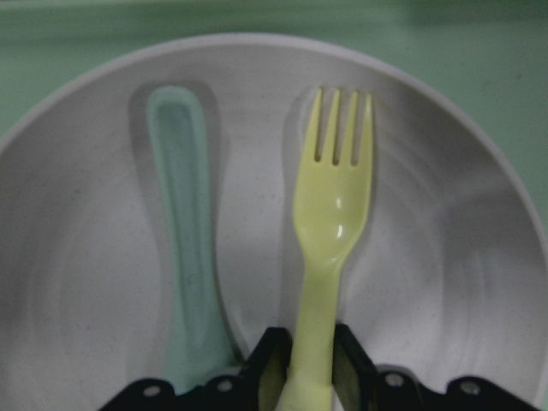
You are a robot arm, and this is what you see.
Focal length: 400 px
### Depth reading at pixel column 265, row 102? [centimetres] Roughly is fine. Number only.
13

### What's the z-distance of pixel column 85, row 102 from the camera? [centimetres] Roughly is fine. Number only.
11

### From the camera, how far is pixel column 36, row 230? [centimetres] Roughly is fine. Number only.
13

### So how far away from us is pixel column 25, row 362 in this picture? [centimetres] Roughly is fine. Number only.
14

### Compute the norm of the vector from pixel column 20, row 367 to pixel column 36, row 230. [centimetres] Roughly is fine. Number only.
5

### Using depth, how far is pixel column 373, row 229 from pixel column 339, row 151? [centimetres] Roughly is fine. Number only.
3

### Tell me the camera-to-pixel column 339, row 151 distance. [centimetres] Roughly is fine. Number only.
14

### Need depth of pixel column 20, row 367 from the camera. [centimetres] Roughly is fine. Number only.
14

